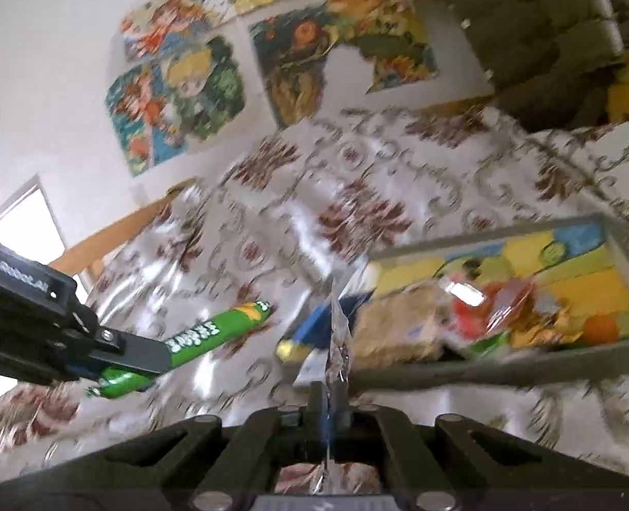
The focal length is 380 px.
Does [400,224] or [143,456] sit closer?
[143,456]

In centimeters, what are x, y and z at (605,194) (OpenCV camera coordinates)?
(41.1, -10.2, 42.2)

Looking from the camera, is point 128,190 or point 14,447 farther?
point 128,190

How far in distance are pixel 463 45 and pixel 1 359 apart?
1.266 meters

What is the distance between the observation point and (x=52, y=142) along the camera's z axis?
1231 mm

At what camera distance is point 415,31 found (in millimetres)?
993

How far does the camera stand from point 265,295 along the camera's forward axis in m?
0.541

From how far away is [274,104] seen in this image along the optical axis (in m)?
1.123

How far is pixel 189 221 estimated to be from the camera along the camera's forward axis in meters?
0.824

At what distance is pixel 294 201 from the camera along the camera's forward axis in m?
0.692

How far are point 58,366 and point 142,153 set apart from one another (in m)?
1.216

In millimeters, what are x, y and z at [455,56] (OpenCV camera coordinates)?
(425, -628, 1004)

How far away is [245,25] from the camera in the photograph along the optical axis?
3.405ft

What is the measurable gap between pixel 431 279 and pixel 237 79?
0.953 metres

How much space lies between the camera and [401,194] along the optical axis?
25.27 inches

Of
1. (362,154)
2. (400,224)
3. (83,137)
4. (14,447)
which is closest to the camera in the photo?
(14,447)

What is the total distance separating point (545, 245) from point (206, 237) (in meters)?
0.579
